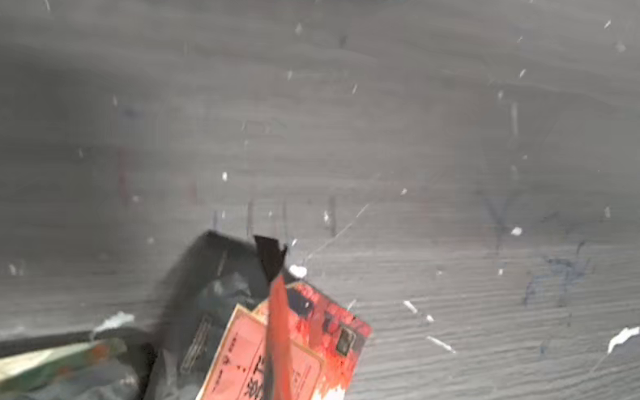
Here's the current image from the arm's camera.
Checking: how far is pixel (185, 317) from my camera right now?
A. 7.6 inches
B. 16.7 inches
A
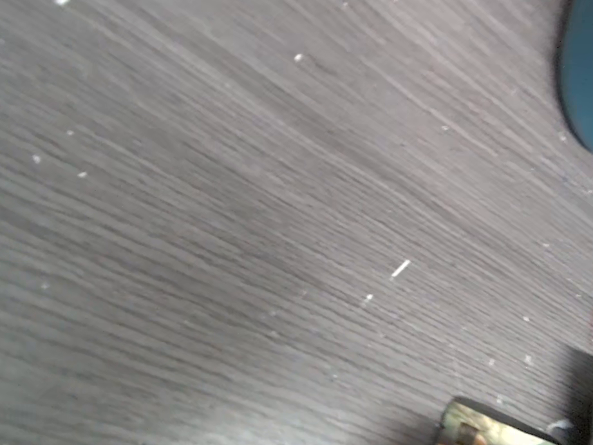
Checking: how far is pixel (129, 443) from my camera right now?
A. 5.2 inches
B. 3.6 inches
A
